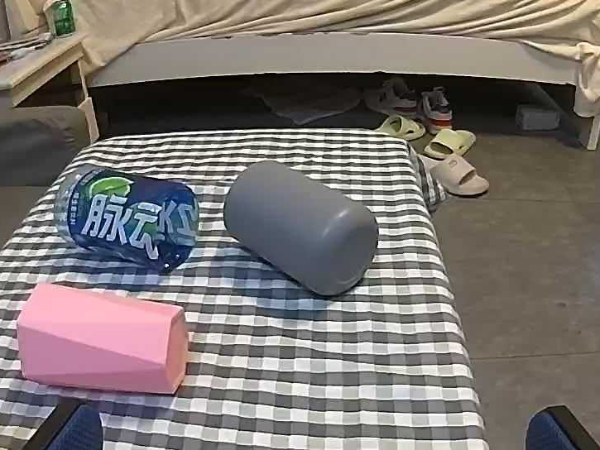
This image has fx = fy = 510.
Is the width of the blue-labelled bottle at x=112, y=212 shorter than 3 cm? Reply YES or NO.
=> NO.
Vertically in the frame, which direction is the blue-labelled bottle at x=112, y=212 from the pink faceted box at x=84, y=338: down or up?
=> Up.
